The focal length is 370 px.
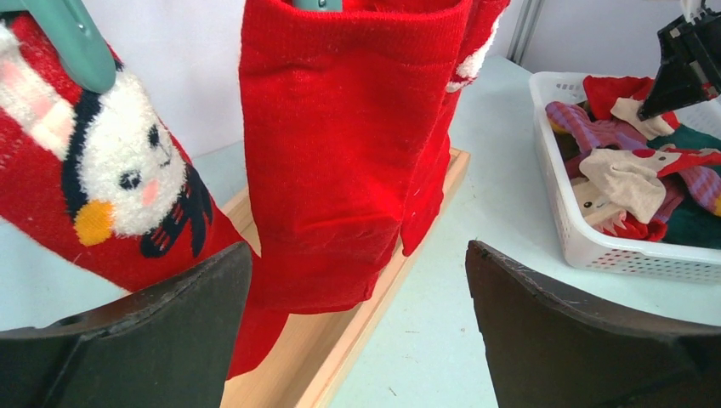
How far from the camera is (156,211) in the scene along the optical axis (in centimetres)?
11.1

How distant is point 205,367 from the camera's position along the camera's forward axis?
0.10 m

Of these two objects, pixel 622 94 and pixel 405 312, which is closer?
pixel 405 312

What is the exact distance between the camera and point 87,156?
0.09 metres

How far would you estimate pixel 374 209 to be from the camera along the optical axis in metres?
0.17

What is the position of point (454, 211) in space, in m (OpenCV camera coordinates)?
(0.133, 0.008, 0.527)

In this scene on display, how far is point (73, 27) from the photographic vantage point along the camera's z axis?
0.277 feet

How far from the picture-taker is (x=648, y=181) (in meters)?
0.39

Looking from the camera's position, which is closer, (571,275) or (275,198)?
(275,198)

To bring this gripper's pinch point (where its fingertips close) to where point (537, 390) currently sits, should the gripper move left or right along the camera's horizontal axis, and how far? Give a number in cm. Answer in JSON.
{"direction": "right", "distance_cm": 4.5}

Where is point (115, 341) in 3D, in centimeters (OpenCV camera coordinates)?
(-4.6, 2.5, 6.7)

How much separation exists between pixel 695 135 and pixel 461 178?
33.4 centimetres

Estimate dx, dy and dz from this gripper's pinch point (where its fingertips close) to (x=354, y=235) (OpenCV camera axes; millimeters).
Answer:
(-2, -4, 20)

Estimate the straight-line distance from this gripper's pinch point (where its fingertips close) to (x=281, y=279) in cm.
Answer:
7.0

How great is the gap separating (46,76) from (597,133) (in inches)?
20.67

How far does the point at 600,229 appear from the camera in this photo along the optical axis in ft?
1.36

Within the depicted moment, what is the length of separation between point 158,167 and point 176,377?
6.0 centimetres

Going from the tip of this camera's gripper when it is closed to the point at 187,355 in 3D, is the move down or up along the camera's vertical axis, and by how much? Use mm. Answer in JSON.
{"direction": "down", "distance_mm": 21}

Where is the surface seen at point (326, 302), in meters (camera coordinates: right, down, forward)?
(-0.023, 0.063, 0.239)

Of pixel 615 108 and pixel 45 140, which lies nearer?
pixel 45 140

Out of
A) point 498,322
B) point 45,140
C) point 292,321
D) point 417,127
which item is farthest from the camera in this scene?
point 292,321

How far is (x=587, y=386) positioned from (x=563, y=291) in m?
0.03

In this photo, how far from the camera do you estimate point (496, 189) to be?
1.826 feet

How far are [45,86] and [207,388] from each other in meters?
0.09

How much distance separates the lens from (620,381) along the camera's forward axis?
0.06 m

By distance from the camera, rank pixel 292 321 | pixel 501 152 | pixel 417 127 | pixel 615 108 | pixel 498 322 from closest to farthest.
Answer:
pixel 498 322 < pixel 417 127 < pixel 292 321 < pixel 615 108 < pixel 501 152

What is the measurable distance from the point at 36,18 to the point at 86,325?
2.62 inches
